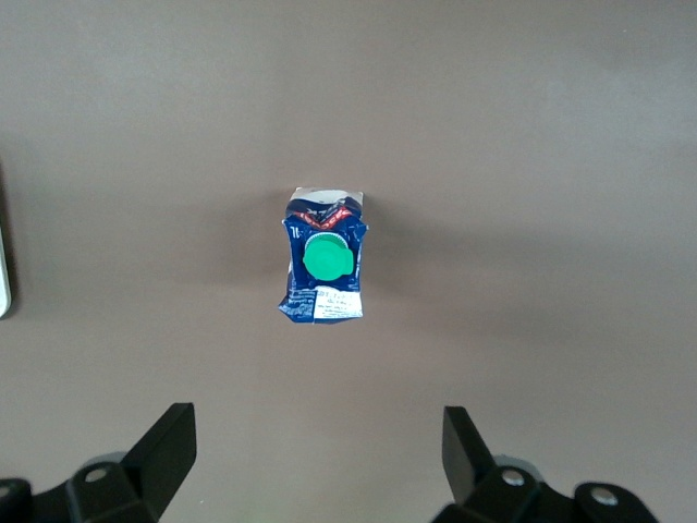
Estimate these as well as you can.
Tell me the distance from the camera to the spot at (235, 485). 58.9 centimetres
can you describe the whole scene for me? a small blue and white carton with a round green cap sits on a plain greyish surface, with soft shadows spreading to either side. two black gripper fingers reach in from the bottom corners. part of a pale object also pokes in at the left edge.
Checking: how far is the spot at (16, 294) from my camera right now? 50.3 centimetres
Does the gap between the lens and the milk at (321, 269) exceed 10 centimetres? yep
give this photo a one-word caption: carton
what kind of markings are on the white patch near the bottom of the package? small lines of dark print
